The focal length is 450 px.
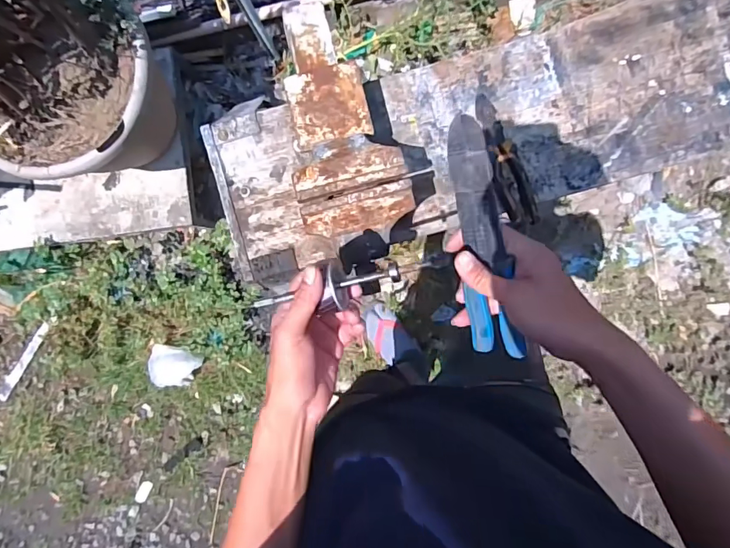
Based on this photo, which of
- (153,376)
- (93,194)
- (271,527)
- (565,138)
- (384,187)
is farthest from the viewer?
(153,376)

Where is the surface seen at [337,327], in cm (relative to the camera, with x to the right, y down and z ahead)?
(-3.2, 5.7, 48.3)

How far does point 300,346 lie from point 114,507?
1.460 metres

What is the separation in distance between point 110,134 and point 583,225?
1.255 meters

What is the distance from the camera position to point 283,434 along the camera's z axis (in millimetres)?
410

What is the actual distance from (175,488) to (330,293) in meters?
1.357

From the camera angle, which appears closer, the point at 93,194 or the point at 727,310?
the point at 93,194

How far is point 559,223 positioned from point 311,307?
3.720ft

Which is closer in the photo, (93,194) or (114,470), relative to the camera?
(93,194)

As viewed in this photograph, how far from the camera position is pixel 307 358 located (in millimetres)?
417

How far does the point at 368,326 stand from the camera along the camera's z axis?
1353 mm

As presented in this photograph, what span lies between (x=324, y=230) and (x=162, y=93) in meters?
0.791

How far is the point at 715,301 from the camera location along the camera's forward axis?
1369 millimetres

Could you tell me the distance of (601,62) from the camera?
2.593 ft

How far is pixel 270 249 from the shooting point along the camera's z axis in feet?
2.488

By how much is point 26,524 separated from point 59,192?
1.142 metres

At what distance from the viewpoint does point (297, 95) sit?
2.110 feet

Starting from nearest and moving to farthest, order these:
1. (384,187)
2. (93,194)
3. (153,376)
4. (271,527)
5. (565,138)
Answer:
(271,527)
(384,187)
(565,138)
(93,194)
(153,376)

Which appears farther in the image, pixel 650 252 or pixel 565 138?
pixel 650 252

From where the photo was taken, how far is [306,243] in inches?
30.05

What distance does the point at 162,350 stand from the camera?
1.322 m

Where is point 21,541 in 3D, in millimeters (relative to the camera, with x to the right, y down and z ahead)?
(-1160, 901, 1459)

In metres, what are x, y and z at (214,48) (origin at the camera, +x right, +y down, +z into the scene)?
(-0.457, -0.679, 1.277)
